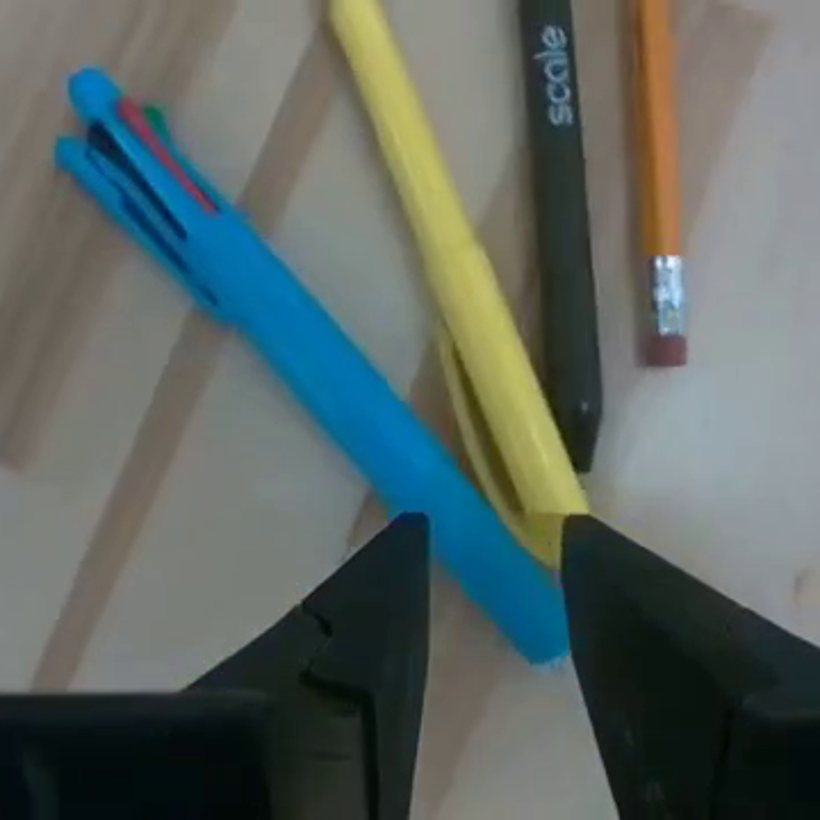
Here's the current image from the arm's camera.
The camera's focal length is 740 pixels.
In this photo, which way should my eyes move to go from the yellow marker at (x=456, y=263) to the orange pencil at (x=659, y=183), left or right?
right

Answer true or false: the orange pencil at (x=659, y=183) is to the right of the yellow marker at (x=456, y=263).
true

